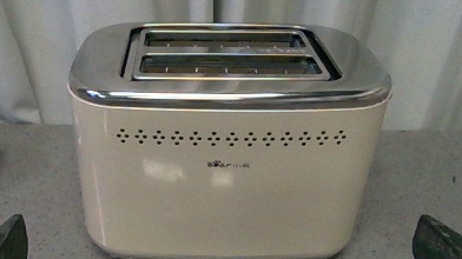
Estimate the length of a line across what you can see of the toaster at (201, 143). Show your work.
Actual size ≈ 23.0 cm
Opposite edges: (77, 143), (376, 143)
Size in pixels = 376 − 77 = 299 px
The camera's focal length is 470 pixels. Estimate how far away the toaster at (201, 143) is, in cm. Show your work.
Distance = focal length × actual size / size in pixels = 470 × 23.0 / 299 = 36.2 cm
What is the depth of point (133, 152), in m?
0.353
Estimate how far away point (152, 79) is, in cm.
35.0
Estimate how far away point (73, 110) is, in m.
0.359
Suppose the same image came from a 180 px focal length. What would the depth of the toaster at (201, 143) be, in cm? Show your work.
Distance = focal length × actual size / size in pixels = 180 × 23.0 / 299 = 13.8 cm
